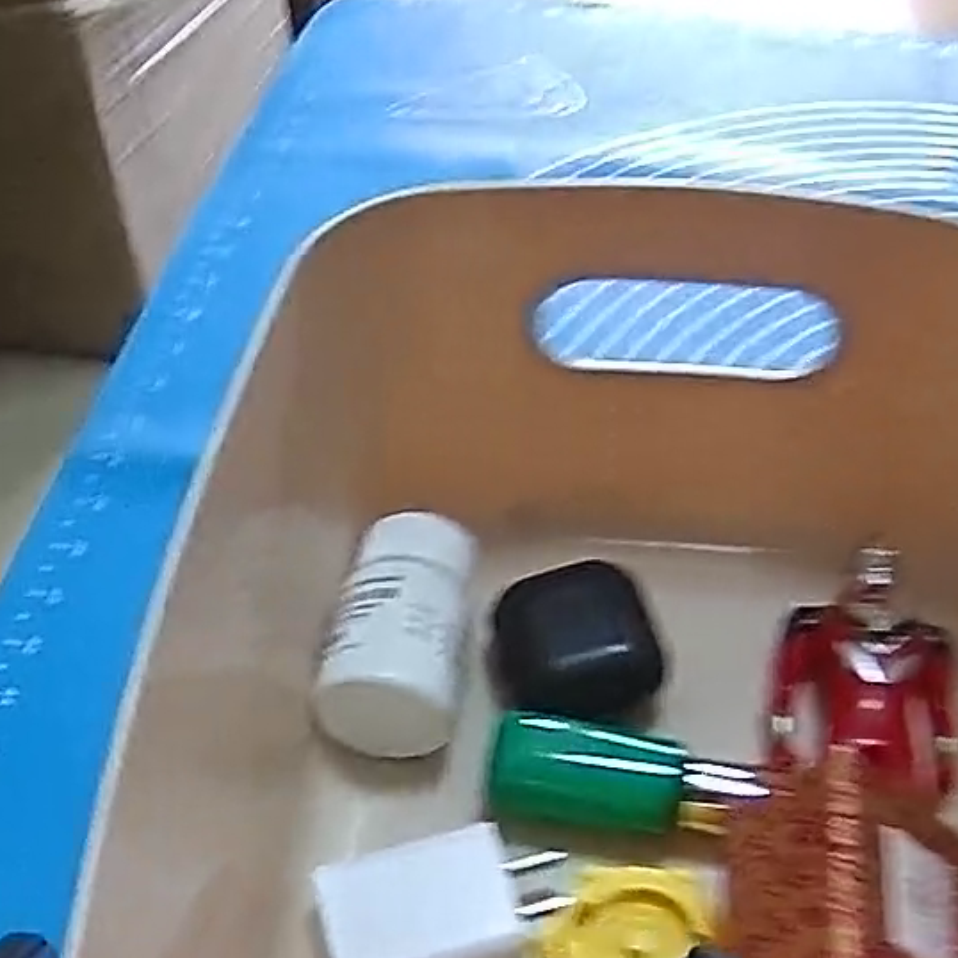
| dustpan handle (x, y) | Not in the image. |
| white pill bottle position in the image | x=401, y=636 |
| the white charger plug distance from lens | 12.4 inches. |
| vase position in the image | Not in this picture. |
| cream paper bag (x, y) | No cream paper bag in view. |
